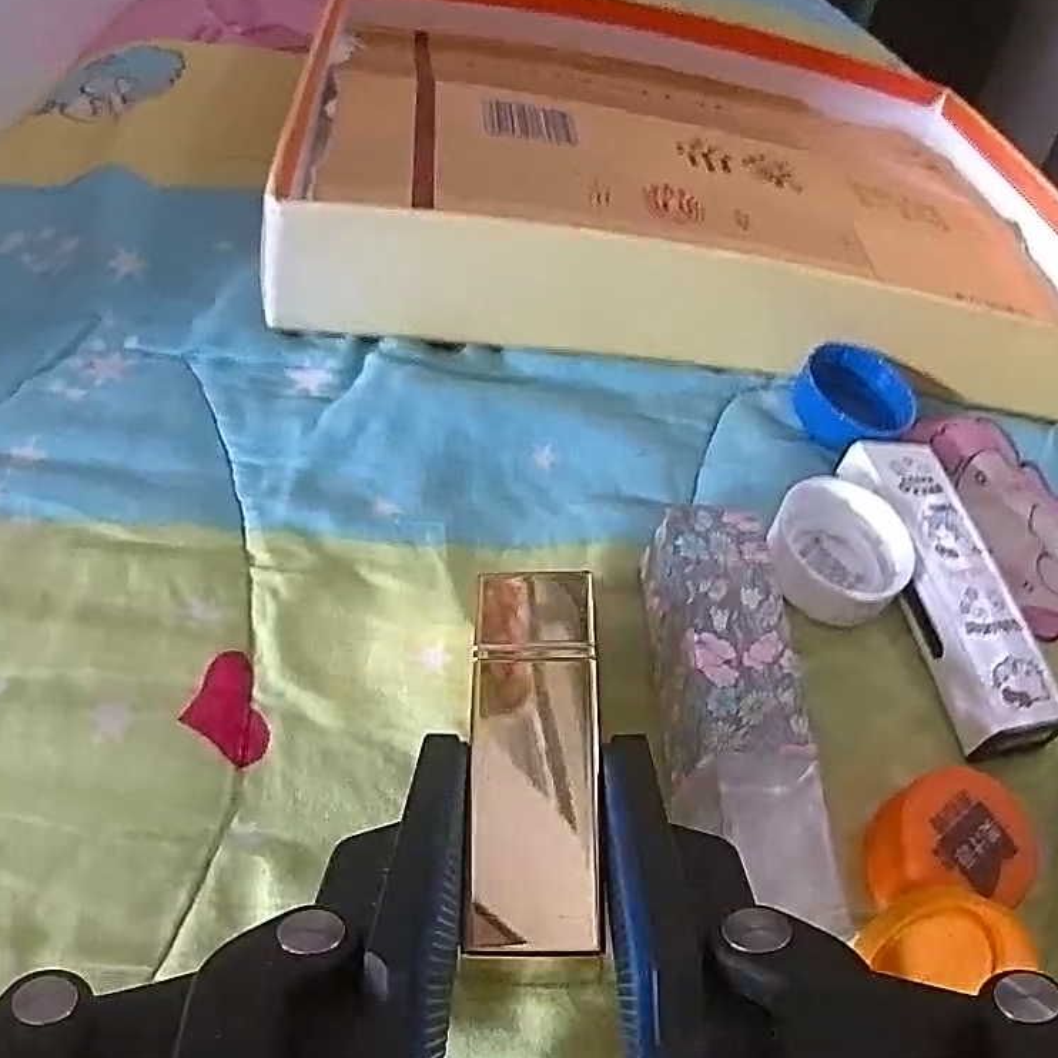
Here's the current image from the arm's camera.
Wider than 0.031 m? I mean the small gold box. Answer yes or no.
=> no
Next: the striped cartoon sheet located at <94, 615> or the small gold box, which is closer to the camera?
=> small gold box
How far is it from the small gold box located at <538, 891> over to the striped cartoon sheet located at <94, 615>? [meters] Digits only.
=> 0.087
